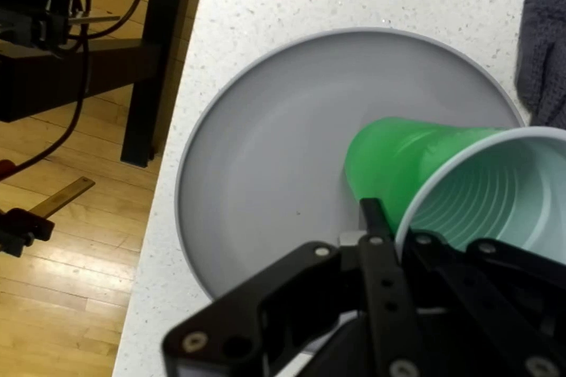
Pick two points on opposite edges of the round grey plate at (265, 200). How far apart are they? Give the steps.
True size ≈ 22.6 cm
Edges: (177, 229), (454, 50)
Apparent size = √((454 − 177)² + (229 − 50)²) = 330 px
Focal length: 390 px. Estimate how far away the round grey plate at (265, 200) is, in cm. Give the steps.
Depth = focal length × true size ÷ apparent size = 390 × 22.6 ÷ 330 = 26.7 cm
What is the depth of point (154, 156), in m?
1.166
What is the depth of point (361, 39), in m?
0.244
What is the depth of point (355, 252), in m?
0.125
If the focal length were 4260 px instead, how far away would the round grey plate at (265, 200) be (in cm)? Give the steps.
Depth = focal length × true size ÷ apparent size = 4260 × 22.6 ÷ 330 = 291.7 cm
